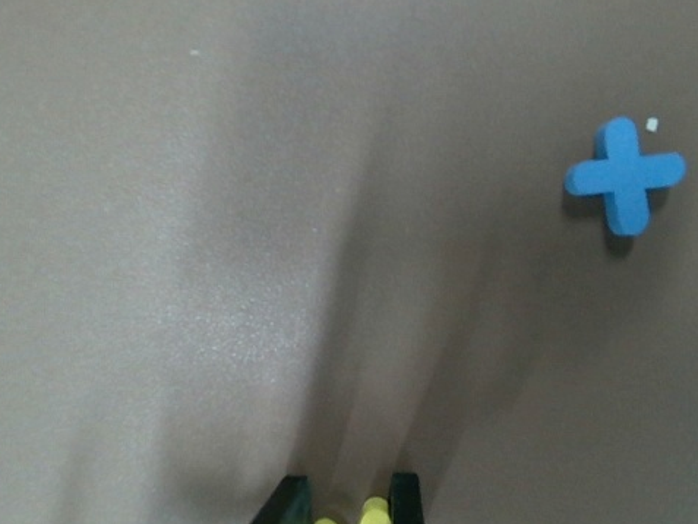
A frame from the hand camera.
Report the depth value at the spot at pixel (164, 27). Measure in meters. 0.155 meters
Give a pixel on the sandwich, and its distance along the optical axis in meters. I can't spot any sandwich.
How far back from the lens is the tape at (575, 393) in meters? I can't tell, because I don't see any tape.
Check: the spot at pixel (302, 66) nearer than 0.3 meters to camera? Yep
